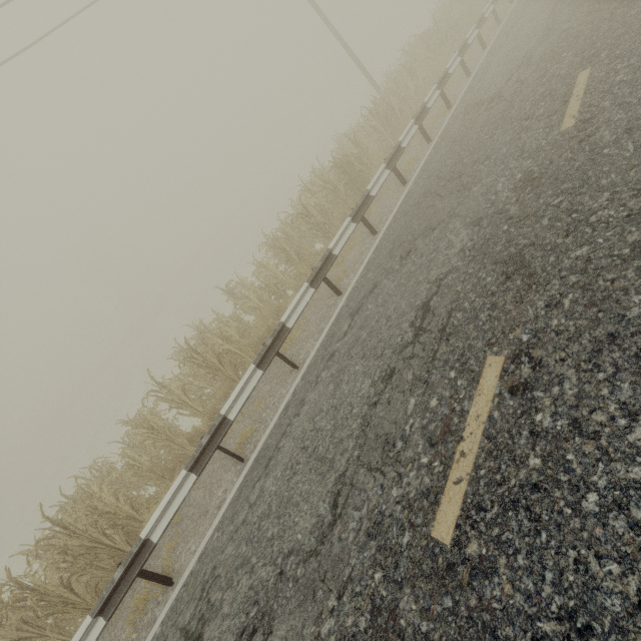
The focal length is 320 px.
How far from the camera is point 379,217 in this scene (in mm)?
8844

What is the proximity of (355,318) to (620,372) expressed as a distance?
12.6ft

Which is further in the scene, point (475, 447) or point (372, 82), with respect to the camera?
point (372, 82)

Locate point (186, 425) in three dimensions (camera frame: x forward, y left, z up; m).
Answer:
(10.91, 4.55, -3.56)

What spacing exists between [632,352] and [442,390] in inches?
61.3

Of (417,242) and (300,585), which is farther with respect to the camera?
(417,242)

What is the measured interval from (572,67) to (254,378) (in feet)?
26.7

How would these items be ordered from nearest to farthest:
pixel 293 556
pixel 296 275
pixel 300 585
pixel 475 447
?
pixel 475 447
pixel 300 585
pixel 293 556
pixel 296 275

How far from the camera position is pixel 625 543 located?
6.19 feet

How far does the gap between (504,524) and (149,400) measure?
64.9ft

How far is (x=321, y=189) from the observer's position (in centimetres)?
1005

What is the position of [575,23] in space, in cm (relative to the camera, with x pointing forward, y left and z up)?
(700, -557, 649)

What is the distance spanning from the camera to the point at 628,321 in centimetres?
261

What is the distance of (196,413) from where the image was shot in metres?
8.12

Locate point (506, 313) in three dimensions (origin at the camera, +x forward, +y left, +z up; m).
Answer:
(3.48, -2.02, 0.07)

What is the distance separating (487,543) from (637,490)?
1007 mm

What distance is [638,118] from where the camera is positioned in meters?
3.93

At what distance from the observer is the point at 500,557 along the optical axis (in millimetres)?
2240

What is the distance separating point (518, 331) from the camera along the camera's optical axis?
10.7 feet

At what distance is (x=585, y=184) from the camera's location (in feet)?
12.6

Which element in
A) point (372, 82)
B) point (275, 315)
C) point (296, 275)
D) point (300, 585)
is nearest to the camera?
point (300, 585)

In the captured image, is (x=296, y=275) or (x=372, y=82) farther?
(x=372, y=82)
